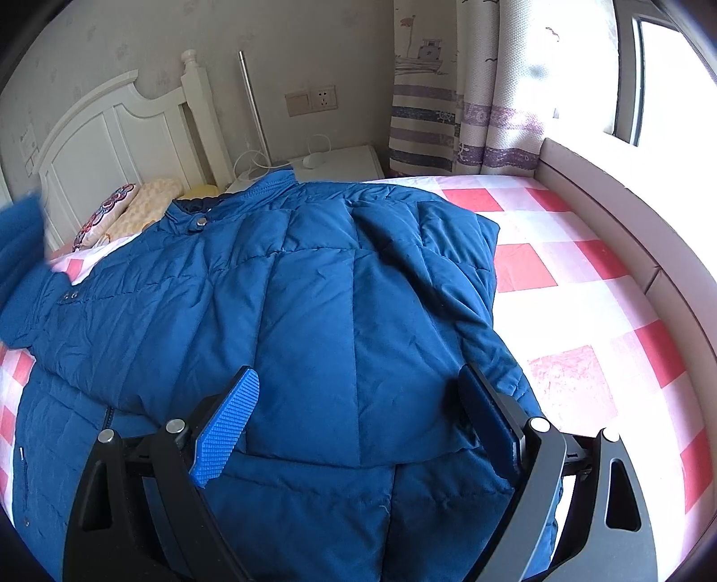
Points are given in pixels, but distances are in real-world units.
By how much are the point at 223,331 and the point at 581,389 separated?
0.213 metres

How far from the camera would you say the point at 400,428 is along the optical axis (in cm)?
10.0

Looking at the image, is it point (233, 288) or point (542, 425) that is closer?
point (542, 425)

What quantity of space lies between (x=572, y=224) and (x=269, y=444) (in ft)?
1.082

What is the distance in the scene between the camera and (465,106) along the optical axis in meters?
0.278

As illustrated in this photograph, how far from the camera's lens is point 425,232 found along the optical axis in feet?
0.566

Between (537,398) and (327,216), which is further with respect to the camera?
(327,216)

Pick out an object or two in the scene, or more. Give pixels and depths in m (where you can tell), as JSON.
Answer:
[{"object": "large blue quilted jacket", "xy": [313, 286], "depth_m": 0.153}, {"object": "padded bed wall", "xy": [628, 215]}, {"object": "curtain", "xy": [461, 90]}, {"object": "white headboard", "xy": [103, 130]}, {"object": "white nightstand", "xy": [340, 163], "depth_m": 0.787}]

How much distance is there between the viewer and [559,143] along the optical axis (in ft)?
0.777

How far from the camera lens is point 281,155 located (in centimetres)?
89.4

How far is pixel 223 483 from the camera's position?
0.294 ft

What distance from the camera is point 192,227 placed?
26.3 centimetres

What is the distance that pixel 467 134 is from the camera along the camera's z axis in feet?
0.997

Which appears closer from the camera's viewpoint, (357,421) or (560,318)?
(357,421)

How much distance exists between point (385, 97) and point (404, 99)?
0.301 metres

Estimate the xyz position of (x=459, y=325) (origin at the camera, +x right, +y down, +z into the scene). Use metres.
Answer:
(0.047, 0.014, 0.125)

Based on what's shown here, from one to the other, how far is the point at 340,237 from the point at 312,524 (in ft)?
0.535

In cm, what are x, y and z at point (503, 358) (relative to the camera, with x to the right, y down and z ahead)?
(6.5, 2.9, 11.0)
